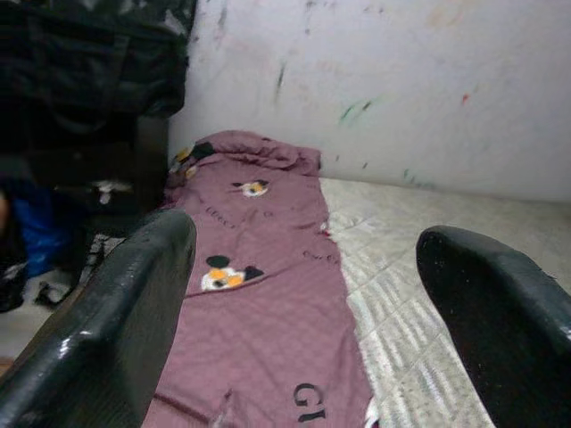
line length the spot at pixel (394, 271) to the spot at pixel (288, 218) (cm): 33.1
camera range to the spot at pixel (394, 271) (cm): 93.7
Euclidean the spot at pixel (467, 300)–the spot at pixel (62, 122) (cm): 109.6
